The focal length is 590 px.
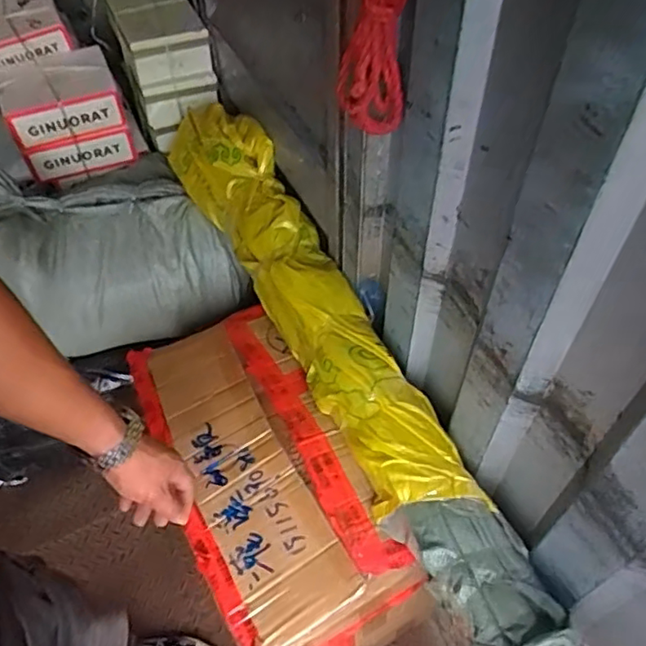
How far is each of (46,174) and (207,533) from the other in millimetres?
888

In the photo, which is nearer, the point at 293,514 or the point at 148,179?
the point at 293,514

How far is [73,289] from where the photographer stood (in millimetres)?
1173

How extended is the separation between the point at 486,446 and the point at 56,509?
1.09 metres

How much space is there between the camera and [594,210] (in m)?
0.43

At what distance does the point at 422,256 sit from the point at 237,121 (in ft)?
1.97

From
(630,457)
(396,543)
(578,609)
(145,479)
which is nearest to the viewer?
(630,457)

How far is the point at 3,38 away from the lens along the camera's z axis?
127.7cm

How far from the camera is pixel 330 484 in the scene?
2.800ft

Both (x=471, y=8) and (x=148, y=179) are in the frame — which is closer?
(x=471, y=8)

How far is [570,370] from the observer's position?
0.54 m

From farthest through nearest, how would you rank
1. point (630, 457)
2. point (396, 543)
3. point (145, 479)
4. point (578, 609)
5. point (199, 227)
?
point (199, 227)
point (396, 543)
point (578, 609)
point (145, 479)
point (630, 457)

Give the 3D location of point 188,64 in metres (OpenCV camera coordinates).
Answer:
(-0.282, -0.540, 1.234)

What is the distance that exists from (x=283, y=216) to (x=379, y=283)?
22.4 cm

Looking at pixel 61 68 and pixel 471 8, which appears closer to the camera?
pixel 471 8

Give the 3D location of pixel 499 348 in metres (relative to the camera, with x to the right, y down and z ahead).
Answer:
(0.181, 0.026, 0.608)

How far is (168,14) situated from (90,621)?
3.873 feet

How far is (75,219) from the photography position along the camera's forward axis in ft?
3.93

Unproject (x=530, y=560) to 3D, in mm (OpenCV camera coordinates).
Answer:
(245, 280, 697)

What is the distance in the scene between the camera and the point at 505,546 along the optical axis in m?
0.69

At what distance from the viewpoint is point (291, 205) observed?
41.25 inches

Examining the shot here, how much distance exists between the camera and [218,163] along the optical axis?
111.3cm

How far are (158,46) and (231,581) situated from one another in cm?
103.3
